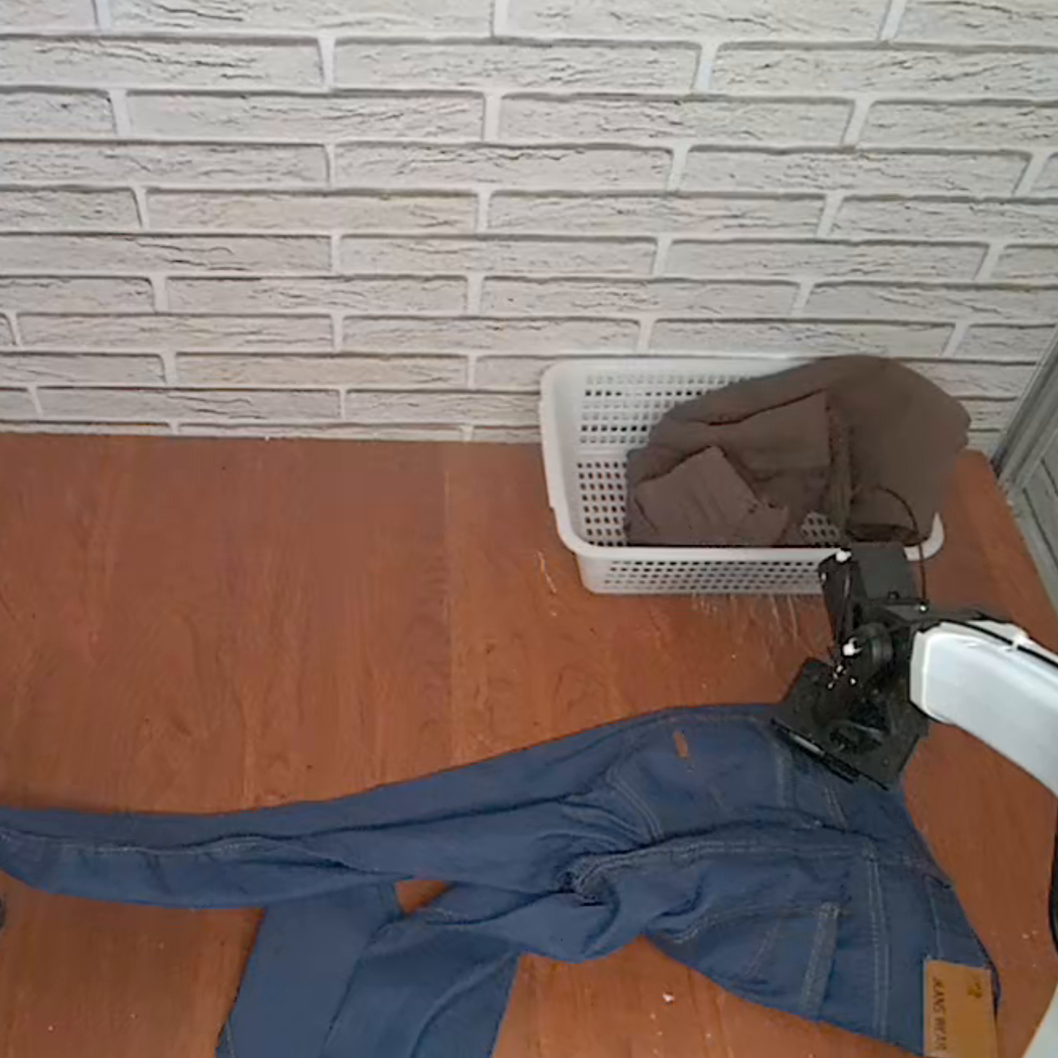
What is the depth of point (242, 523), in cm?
120.3
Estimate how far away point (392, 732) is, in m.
1.03
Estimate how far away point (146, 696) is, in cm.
106.0
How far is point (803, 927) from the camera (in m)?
0.86
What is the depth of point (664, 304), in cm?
115.0
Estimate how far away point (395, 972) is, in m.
0.87
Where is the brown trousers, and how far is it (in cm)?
(823, 449), 113.2 cm
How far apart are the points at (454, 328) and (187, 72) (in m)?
0.35
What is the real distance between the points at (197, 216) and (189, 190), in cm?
2.3
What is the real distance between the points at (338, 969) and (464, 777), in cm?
19.8
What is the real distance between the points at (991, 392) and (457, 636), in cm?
63.7
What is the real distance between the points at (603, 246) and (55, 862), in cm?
72.4
